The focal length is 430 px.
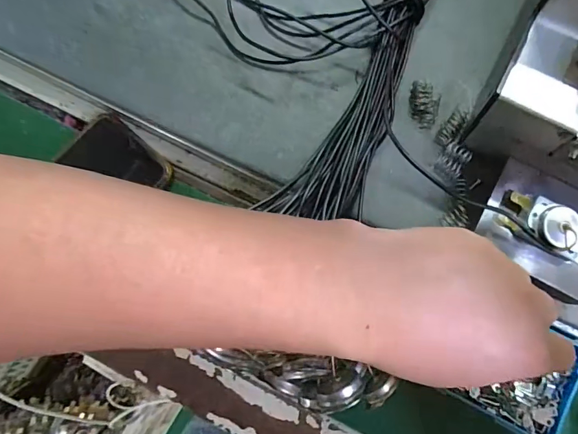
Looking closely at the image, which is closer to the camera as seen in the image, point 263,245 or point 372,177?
point 263,245

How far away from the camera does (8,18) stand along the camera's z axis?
352 millimetres

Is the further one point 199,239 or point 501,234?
point 501,234

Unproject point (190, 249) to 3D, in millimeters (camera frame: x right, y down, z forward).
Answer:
(-33, 11, 152)

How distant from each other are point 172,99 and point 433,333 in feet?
0.811

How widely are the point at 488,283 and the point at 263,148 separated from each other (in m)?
0.183

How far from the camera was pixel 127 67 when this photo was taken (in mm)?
328

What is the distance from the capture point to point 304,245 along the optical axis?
0.532 feet

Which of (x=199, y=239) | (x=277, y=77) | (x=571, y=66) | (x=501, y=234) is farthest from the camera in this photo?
(x=277, y=77)

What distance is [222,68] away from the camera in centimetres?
32.1

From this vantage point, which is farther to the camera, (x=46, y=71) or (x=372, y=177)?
(x=46, y=71)

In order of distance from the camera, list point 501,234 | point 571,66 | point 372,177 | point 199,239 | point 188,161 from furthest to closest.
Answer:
point 188,161 → point 372,177 → point 501,234 → point 571,66 → point 199,239

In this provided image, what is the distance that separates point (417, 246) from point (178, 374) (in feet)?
0.699

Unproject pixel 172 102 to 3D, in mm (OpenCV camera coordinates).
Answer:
(-82, -84, 320)

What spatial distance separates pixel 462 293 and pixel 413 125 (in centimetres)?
15.7

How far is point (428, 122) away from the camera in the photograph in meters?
0.293

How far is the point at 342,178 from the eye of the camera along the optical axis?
0.913 feet

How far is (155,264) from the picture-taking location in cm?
14.7

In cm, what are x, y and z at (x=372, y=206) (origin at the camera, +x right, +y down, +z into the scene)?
(5.7, -0.7, 28.3)

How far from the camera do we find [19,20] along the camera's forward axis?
349 mm

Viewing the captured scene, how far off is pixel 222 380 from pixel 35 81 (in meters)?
0.279

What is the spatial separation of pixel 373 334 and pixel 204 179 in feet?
0.717

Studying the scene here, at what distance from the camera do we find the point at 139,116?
0.327 m
